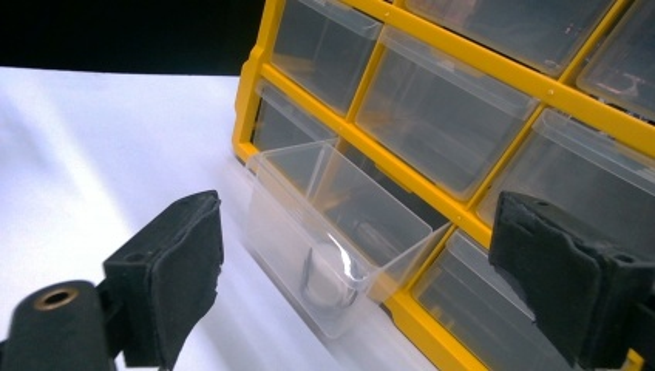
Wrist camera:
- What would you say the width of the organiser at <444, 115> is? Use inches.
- Approx. 4.3 in.
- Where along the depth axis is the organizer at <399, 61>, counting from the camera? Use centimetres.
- Approx. 24.8 cm.
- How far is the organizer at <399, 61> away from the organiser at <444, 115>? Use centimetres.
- Approx. 5.3 cm.
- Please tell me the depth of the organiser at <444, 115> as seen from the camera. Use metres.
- Approx. 0.234 m.
